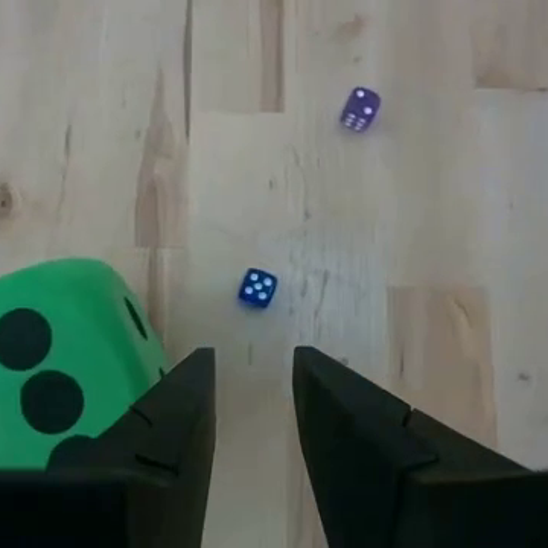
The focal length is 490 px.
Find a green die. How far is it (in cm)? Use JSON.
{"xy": [11, 387], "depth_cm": 13.2}
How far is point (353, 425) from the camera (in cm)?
7.3
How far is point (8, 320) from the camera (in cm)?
13.5
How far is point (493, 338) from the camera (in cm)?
20.9
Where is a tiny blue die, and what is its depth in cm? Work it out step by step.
Location: (256, 286)
Edges: (251, 307), (263, 271)
Apparent size = √((263 - 251)² + (307 - 271)²) = 38 px
Real size ≈ 1.6 cm
Depth = focal length × real size / apparent size = 490 × 1.6 / 38 = 20.6 cm
